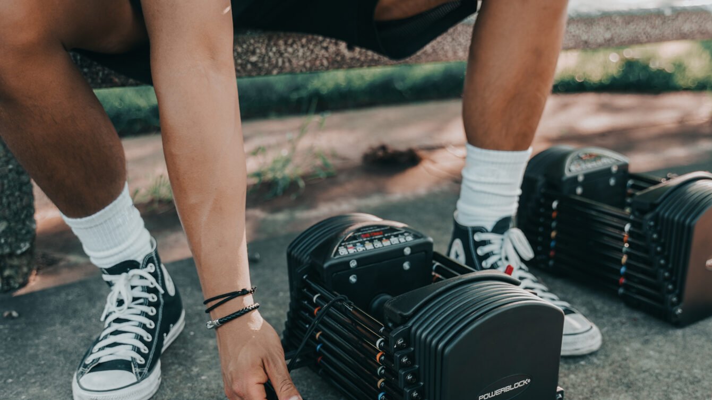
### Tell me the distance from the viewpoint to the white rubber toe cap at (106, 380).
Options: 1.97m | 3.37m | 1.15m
1.15m

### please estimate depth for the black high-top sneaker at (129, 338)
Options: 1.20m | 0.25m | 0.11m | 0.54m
1.20m

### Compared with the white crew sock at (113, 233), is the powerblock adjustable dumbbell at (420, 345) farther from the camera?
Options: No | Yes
No

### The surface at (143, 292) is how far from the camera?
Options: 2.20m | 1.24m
1.24m

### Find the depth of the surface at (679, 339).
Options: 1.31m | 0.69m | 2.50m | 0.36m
1.31m

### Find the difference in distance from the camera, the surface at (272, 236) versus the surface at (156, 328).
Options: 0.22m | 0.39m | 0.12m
0.39m

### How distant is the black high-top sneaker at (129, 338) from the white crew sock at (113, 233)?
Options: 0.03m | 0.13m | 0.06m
0.13m

